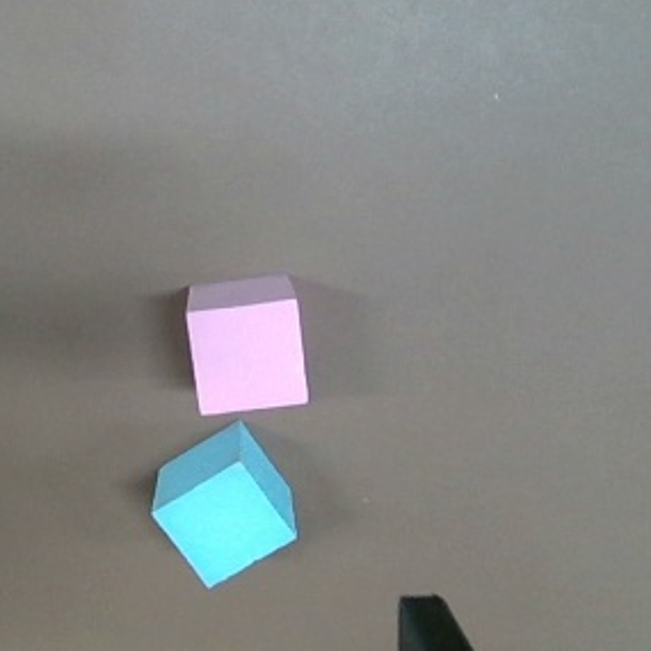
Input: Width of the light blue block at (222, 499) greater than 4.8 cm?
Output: yes
